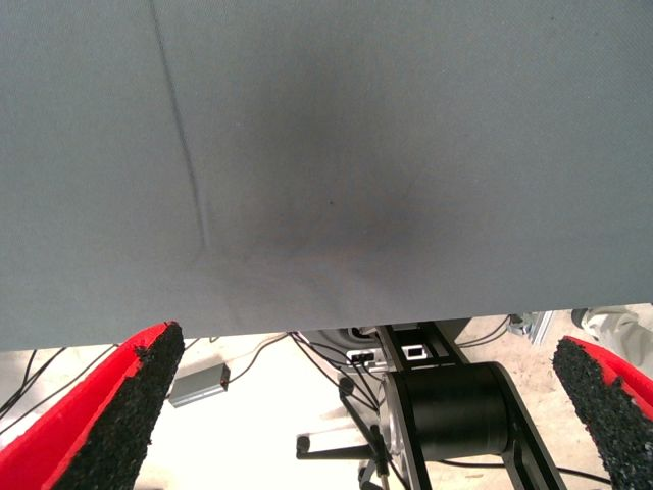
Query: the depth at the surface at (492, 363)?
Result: ~56 centimeters
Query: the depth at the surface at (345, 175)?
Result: ~20 centimeters
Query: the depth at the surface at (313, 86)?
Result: ~18 centimeters
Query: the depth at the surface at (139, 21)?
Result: ~16 centimeters
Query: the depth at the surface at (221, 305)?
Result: ~23 centimeters
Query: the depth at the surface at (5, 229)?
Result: ~20 centimeters
